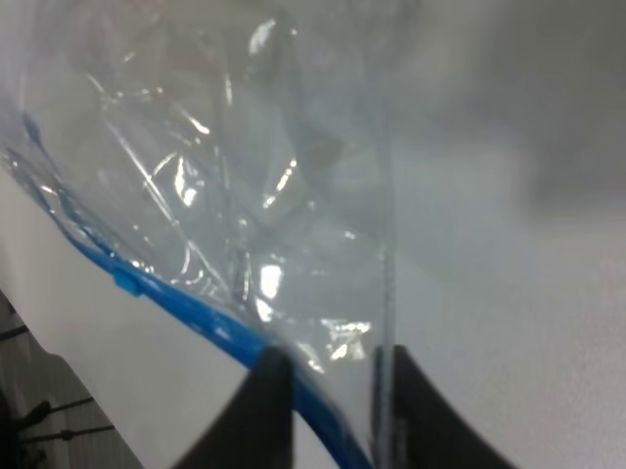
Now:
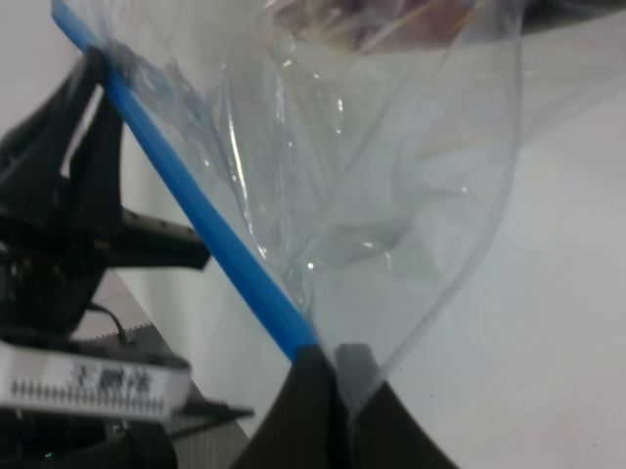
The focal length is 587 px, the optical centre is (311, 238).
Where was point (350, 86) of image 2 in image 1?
out of view
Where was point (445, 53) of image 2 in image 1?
out of view
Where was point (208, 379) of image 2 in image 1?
[36, 318]
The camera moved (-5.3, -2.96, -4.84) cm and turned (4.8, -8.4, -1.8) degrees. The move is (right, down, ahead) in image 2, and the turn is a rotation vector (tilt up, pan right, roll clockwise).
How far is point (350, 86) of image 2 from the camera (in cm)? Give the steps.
Same point in image 1: out of view, so can't triangulate
Depth: about 30.4 cm
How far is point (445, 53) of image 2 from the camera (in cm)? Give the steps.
Same point in image 1: out of view, so can't triangulate
Depth: about 25.1 cm
